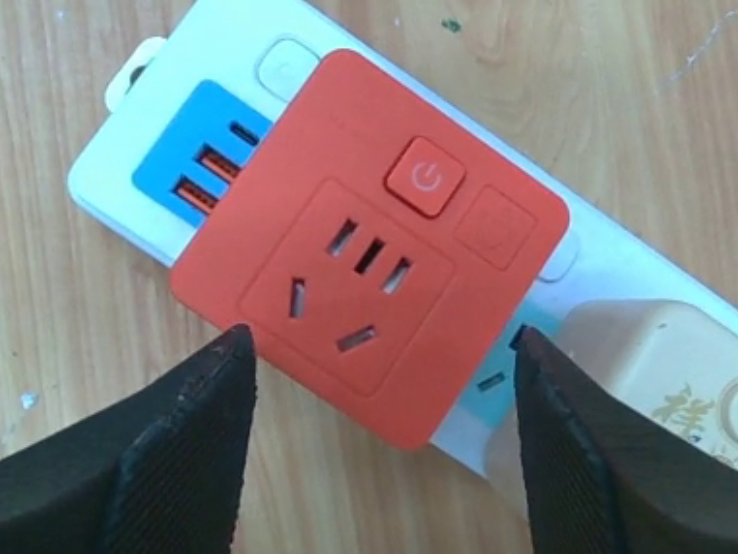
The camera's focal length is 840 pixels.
Can I get the width of the red plug? Roughly is fine. Reply in plain English.
Maybe 6 cm.

Estimate the true distance between the long white power strip at x=250, y=39 and the red plug at x=374, y=243. Roughly is fine. Reply in plain English.
Around 9 cm, point to point.

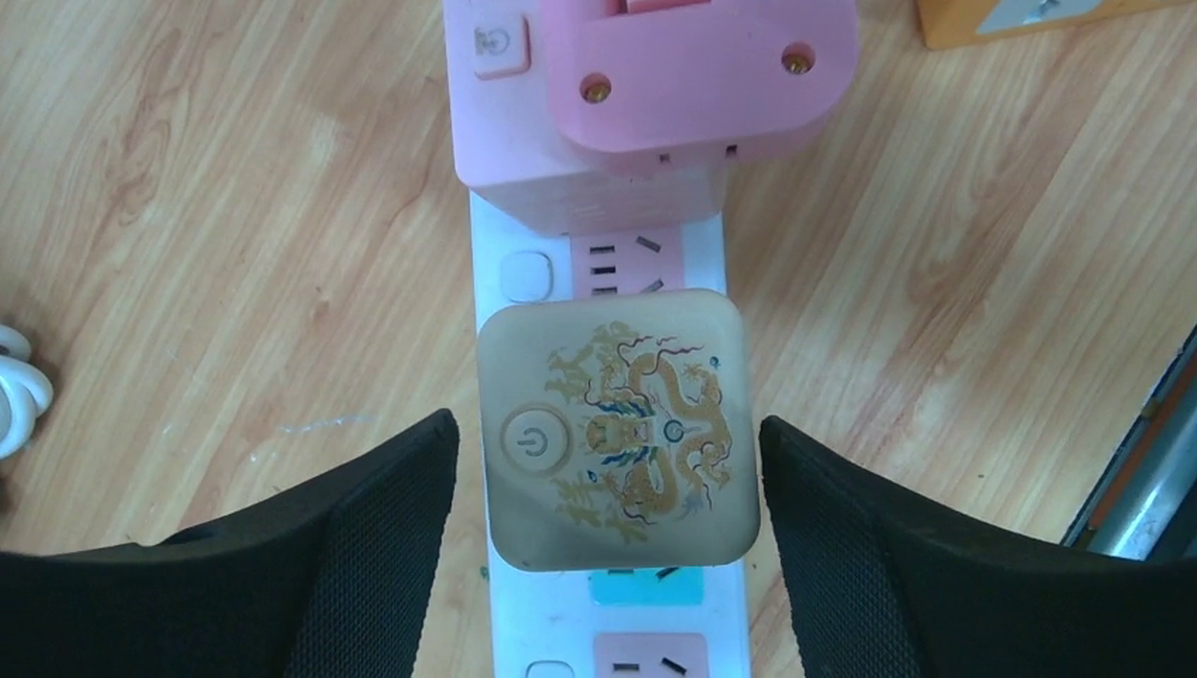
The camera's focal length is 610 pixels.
Can I get the width of the beige cube plug? Roughly is fine. Reply in plain English.
Maybe 5 cm.

Estimate the true distance between the beige cube plug at x=613, y=373 and the pink adapter at x=617, y=95. Roughly is fine. Reply in plain English.
Around 5 cm, point to point.

